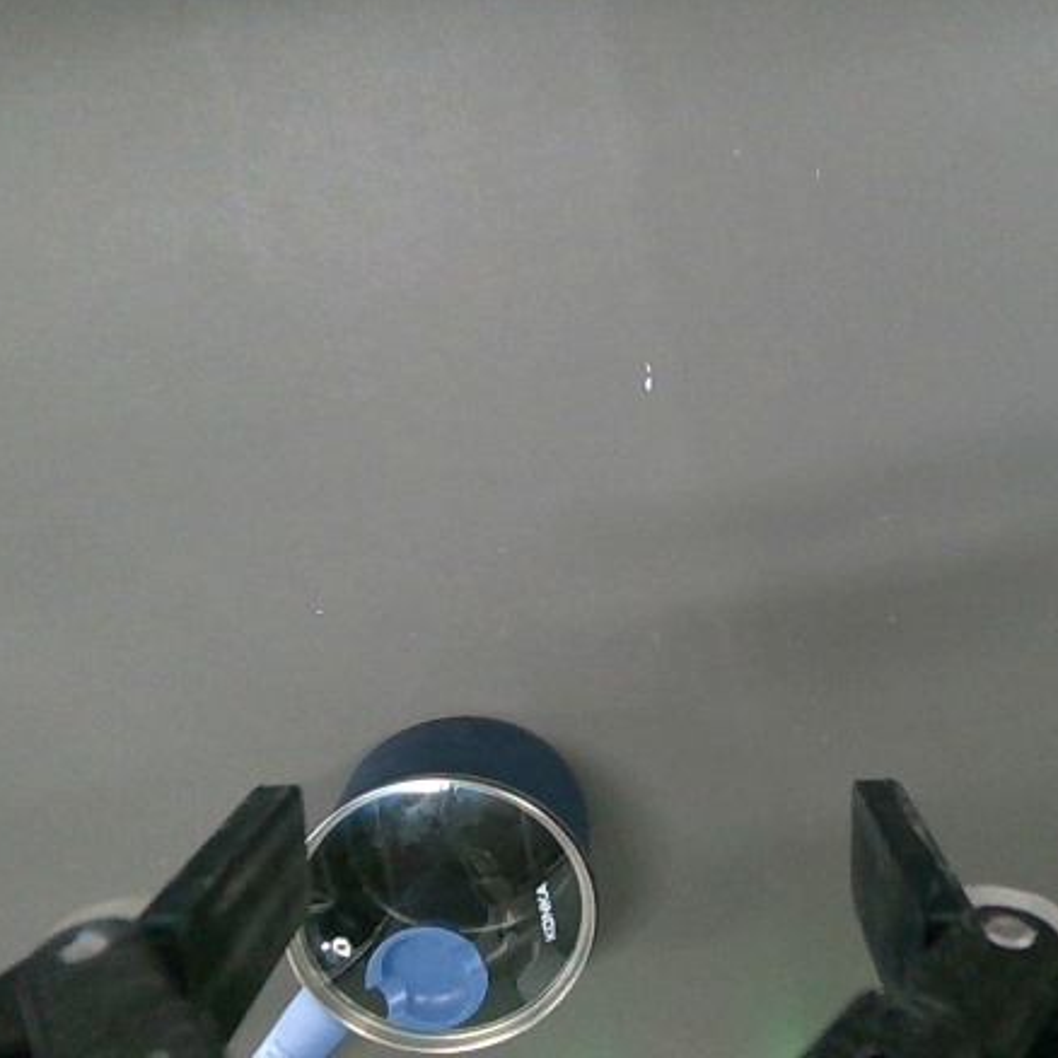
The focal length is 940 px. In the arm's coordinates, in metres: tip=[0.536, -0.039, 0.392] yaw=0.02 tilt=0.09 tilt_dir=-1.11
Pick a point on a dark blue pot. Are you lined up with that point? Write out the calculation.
Dark blue pot: pixel (455, 890)
Where the gripper would land: (596, 481)
Gap right in the image ~ -0.083 m
Gap up in the image ~ -0.211 m
Image right, in the arm's axes = (cos(yaw), sin(yaw)) = (cos(0.02), sin(0.02)) = (1.000, 0.020)
Image up, in the arm's axes = (-sin(yaw), cos(yaw)) = (-0.020, 1.000)
Move = gap right * image right + gap up * image up = -0.083 * (1.000, 0.020) + (-0.211) * (-0.020, 1.000) = (-0.079, -0.213) m
Goal = tip + move = (0.536, -0.039) + (-0.079, -0.213) = (0.457, -0.252) m
Distance to move = sqrt((-0.079)**2 + (-0.213)**2) = 0.227 m
Lined up (within 0.02 m)? 0.227 >= 0.02, so no
